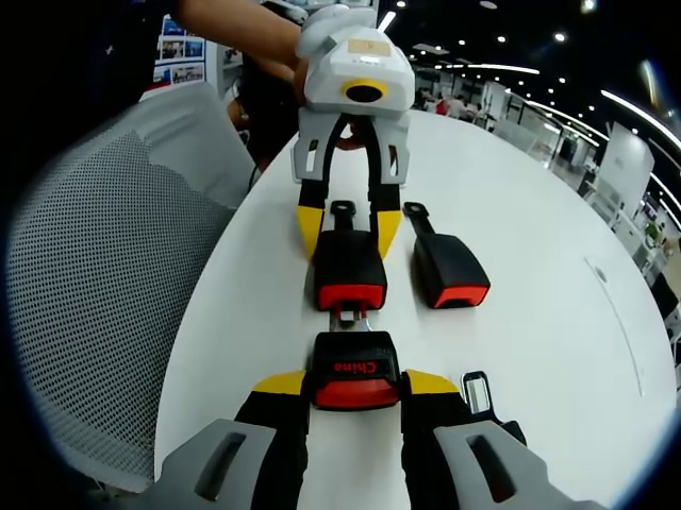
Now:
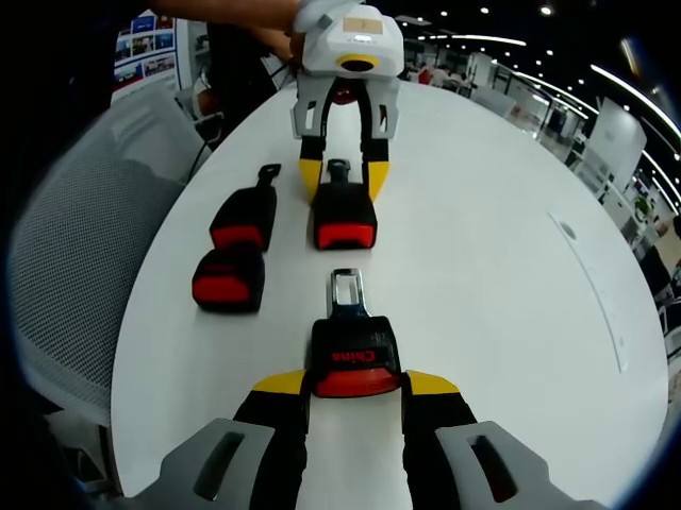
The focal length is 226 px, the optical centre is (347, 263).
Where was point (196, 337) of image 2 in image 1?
hidden
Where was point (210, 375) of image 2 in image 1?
[321, 453]
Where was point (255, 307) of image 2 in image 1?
hidden
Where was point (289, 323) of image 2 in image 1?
hidden
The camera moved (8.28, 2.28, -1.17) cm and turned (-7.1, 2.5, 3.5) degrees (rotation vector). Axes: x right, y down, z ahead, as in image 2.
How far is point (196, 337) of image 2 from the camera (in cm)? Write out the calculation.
Same point in image 1: hidden, so can't triangulate
Depth ≈ 13.7 cm
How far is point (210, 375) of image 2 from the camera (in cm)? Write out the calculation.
Same point in image 1: (321, 453)
Lens distortion: too large to triangulate
Depth ≈ 12.2 cm
